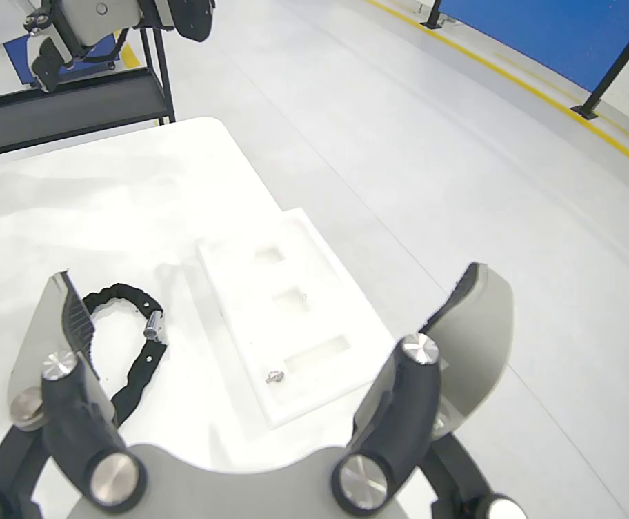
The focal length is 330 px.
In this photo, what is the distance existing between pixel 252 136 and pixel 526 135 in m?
1.57

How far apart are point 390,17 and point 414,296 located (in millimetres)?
2625

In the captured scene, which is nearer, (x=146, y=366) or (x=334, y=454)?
(x=334, y=454)

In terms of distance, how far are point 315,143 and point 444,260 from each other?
2.841ft

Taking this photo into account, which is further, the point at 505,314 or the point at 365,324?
the point at 365,324

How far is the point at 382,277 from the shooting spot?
52.91 inches

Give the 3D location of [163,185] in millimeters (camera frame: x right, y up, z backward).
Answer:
(-304, 152, -628)

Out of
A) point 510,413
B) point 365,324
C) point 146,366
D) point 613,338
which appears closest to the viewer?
point 146,366

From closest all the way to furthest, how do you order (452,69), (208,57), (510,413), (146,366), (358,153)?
(146,366) → (510,413) → (358,153) → (208,57) → (452,69)

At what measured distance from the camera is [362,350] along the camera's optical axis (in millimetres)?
475

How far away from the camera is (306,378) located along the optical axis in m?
0.44

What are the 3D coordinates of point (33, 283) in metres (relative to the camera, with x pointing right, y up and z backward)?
(-0.453, -0.039, -0.464)

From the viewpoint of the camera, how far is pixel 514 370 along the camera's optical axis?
3.955 ft

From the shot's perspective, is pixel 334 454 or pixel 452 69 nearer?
pixel 334 454

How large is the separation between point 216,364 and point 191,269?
0.547 feet

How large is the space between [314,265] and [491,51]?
2639 mm

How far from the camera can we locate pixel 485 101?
2.17 meters

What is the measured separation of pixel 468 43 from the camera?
244.9cm

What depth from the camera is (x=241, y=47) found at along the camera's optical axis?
2247 mm

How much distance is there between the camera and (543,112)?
7.167 feet

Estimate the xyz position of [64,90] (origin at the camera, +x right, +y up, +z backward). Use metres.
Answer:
(-0.912, 0.628, -1.044)

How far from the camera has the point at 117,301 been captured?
0.48m

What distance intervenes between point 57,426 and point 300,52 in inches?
105.81
